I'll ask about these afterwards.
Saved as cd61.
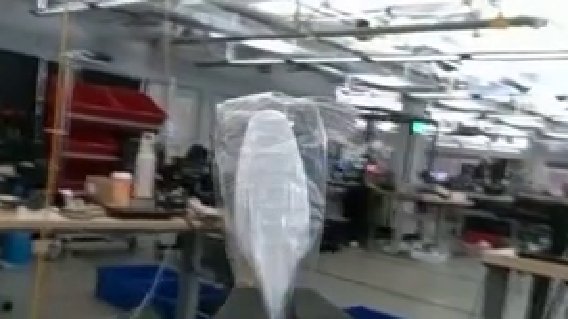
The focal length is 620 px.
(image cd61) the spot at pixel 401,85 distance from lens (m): 5.61
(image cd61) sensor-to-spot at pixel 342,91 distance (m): 5.71
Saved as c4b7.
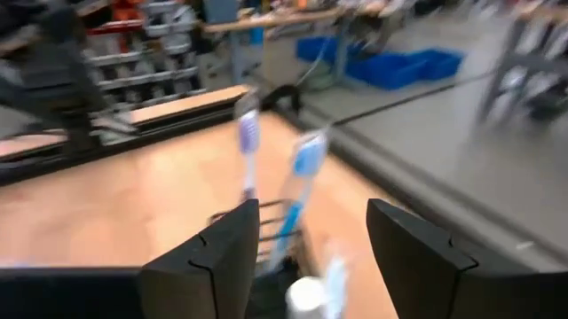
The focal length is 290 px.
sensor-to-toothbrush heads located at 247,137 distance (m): 0.21
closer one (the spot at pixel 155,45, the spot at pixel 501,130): spot at pixel 155,45
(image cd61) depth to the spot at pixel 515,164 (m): 5.38
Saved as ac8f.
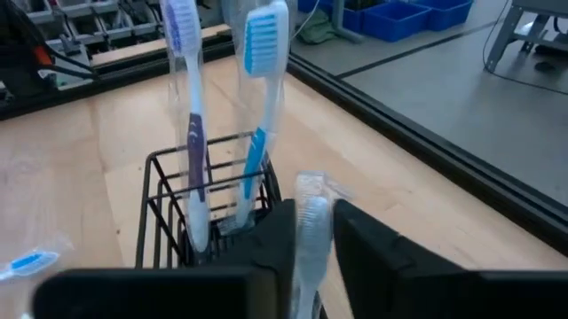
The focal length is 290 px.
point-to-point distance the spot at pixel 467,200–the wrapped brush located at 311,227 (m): 0.23
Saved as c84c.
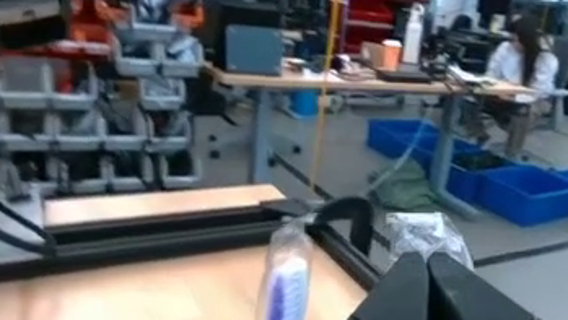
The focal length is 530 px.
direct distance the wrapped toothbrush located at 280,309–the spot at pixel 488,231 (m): 2.77
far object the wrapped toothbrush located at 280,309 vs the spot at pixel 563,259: spot at pixel 563,259
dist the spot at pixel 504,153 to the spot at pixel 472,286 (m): 3.68
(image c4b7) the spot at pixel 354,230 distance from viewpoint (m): 0.36
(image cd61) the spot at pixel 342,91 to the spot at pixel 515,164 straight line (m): 1.57
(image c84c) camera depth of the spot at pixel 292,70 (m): 2.39
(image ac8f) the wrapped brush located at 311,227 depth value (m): 0.10
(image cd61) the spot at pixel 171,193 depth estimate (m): 3.20
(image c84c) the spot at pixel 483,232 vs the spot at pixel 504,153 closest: spot at pixel 483,232
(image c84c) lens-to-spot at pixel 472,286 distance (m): 0.08
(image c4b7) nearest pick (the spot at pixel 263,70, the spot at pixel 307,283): spot at pixel 307,283
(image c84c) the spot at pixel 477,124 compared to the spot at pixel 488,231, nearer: spot at pixel 488,231
